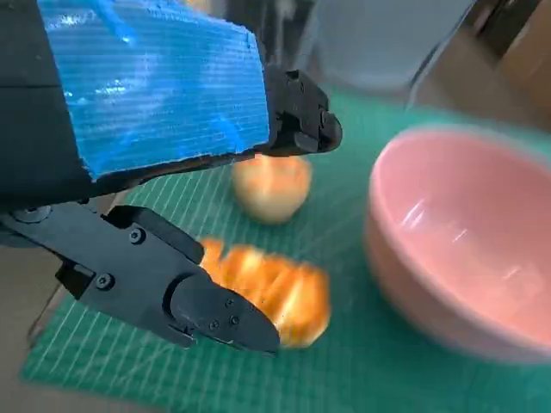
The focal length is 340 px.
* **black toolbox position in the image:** Not in view
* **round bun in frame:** True
